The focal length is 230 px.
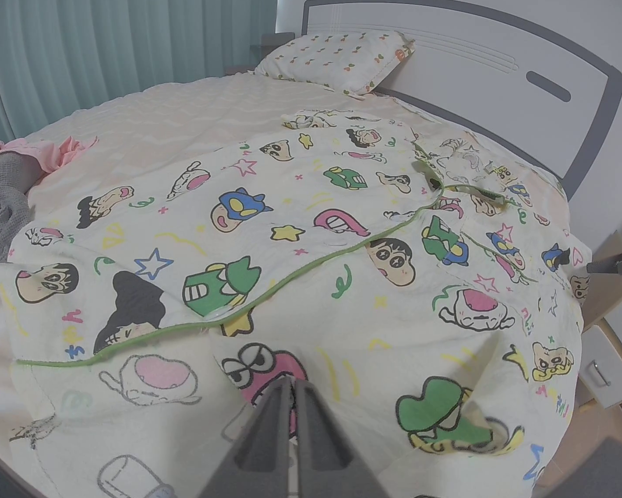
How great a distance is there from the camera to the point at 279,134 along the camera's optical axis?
25.7 cm

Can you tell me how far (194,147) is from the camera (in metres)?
0.254

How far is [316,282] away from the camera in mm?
124

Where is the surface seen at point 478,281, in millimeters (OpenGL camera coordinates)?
(128, -22, -151)

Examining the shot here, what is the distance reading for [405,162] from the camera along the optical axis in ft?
0.935

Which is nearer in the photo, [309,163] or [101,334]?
[101,334]

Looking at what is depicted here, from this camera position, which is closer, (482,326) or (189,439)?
(189,439)

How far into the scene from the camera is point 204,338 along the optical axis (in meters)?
0.094

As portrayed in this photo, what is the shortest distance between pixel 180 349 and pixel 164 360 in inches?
0.40

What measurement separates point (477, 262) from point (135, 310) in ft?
0.801

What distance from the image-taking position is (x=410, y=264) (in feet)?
0.506

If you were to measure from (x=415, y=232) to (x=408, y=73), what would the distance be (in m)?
0.930

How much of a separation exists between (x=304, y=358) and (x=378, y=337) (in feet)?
0.138

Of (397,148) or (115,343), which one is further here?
(397,148)

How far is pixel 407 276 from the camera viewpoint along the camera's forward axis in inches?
5.73

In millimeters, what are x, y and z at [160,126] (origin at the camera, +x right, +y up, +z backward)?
(-257, 220, -323)

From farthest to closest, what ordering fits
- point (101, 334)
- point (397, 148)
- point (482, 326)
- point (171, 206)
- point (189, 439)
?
point (397, 148) → point (171, 206) → point (482, 326) → point (101, 334) → point (189, 439)

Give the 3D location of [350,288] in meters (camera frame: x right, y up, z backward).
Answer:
(0.022, -0.022, -0.126)

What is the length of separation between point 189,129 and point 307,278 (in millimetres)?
333

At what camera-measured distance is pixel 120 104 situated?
0.549 meters

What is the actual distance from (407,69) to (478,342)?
102.8cm

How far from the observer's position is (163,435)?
0.198ft

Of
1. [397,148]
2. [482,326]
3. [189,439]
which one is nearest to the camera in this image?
[189,439]
